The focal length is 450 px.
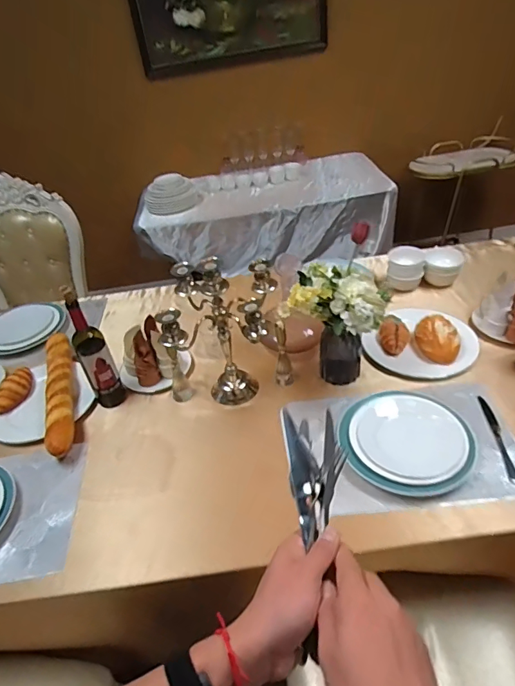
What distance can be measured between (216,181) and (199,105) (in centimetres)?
40.5

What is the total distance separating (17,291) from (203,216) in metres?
0.915

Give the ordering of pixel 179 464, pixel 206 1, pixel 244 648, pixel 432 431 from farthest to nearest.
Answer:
pixel 206 1, pixel 179 464, pixel 432 431, pixel 244 648

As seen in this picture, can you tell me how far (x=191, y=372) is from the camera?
4.066 feet

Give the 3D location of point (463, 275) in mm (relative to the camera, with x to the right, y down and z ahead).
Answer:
(664, -216, 1473)

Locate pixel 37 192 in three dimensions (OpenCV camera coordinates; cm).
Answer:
(-88.9, -60.8, 180.6)

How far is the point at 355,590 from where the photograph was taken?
357 millimetres

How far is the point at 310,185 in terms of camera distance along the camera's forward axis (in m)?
2.298

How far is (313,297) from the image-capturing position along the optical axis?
3.212 feet

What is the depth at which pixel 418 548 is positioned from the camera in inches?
42.53

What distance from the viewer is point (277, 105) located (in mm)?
2547

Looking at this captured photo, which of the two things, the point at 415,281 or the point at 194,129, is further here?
the point at 194,129

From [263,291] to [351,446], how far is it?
1.335ft

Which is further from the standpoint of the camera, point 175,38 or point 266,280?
point 175,38

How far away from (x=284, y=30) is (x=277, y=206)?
92.5 centimetres

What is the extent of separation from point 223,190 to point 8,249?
1093mm

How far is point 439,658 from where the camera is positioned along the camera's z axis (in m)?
0.880

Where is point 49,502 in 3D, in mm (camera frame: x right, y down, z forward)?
(-450, 346, 965)

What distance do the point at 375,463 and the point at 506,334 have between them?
1.842 feet

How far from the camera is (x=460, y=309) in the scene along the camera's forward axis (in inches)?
52.05

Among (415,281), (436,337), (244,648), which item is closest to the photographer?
(244,648)

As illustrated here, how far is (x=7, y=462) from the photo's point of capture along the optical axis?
40.41 inches

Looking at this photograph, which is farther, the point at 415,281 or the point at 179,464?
the point at 415,281
